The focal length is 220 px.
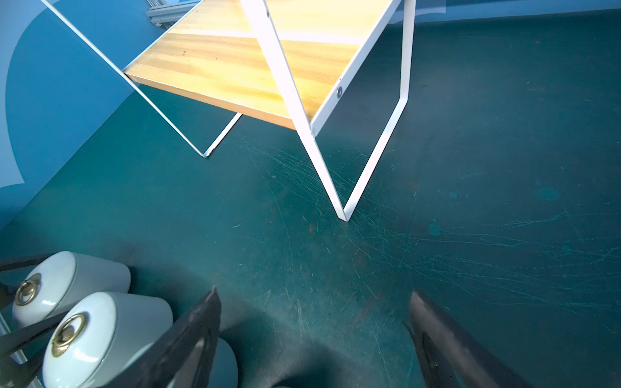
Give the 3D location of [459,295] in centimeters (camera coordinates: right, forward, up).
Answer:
(14.4, 20.8, -9.8)

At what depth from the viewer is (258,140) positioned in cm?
38.9

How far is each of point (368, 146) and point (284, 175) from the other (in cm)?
13.2

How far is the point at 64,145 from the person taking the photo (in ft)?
1.786

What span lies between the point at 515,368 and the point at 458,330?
0.186m

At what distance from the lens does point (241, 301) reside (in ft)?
0.858

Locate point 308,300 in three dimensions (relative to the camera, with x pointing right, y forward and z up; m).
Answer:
(-0.001, 0.242, -0.119)

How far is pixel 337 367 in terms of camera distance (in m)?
0.208

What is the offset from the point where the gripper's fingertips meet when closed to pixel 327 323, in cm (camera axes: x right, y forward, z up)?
(1.8, 13.2, -8.3)

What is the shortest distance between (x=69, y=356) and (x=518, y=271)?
1.335 feet

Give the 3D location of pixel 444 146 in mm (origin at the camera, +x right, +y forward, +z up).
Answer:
(177, 285, 47)

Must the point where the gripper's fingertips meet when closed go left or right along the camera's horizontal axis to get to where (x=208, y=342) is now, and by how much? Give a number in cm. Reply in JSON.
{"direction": "left", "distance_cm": 4.2}

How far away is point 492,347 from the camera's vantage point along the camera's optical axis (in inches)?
7.34

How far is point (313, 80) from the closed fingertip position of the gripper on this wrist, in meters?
0.141

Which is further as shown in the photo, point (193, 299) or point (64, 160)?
point (64, 160)

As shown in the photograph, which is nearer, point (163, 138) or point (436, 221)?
point (436, 221)

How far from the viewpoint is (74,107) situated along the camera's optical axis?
551 mm

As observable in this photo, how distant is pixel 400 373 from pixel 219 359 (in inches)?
6.66

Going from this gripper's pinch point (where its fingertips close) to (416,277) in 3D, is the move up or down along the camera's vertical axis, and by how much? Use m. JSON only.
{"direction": "down", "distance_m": 0.037}

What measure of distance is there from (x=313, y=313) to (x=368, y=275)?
71mm

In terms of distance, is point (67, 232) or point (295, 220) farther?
point (67, 232)

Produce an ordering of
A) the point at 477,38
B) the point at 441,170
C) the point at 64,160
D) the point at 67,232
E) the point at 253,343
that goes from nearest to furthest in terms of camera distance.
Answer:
the point at 253,343, the point at 441,170, the point at 477,38, the point at 67,232, the point at 64,160

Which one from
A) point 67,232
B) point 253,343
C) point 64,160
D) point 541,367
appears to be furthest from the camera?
point 64,160

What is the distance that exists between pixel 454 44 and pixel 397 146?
0.224 metres

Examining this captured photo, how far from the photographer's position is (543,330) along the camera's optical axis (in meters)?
0.181

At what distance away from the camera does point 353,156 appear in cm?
31.8

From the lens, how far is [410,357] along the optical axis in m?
0.197
